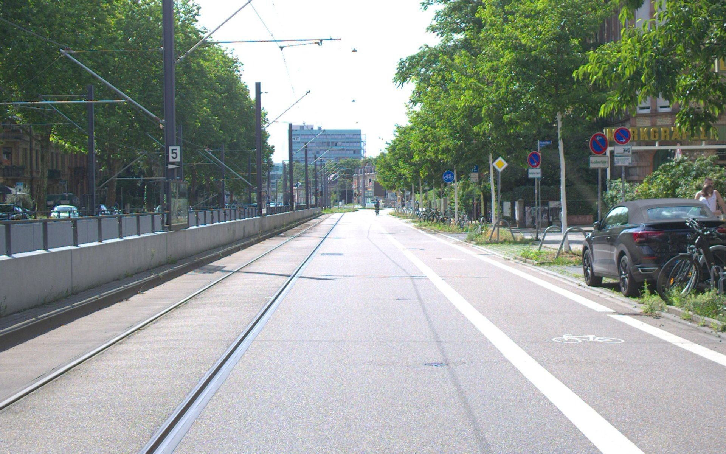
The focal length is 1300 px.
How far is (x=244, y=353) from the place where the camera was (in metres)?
13.5

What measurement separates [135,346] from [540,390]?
16.6 feet

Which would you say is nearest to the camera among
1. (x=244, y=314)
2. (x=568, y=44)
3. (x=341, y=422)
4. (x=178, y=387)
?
(x=341, y=422)

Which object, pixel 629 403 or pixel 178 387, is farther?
pixel 178 387

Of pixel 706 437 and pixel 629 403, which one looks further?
pixel 629 403

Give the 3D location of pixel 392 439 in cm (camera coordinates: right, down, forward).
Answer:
(21, 140, 841)

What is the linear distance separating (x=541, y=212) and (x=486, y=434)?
57466 millimetres

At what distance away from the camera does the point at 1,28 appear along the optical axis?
181 feet

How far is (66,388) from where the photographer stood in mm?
10890

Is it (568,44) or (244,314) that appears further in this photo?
(568,44)

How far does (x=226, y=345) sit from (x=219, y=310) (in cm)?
442

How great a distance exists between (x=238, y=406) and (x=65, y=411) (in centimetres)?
127

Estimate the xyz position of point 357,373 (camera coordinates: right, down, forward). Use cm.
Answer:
(-2, 135, 1163)

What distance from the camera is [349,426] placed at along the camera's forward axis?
29.1 feet

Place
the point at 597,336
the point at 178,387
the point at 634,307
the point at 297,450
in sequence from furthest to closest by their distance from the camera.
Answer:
the point at 634,307, the point at 597,336, the point at 178,387, the point at 297,450

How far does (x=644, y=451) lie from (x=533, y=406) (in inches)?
70.8

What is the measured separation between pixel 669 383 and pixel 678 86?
605 cm

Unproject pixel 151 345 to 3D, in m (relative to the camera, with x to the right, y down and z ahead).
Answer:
(-2.26, 1.32, 14.01)

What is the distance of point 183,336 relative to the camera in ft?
48.5

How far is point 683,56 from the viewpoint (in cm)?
1698

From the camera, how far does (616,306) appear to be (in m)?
19.3

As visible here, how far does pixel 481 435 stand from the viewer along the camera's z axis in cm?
855

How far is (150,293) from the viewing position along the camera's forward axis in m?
21.9
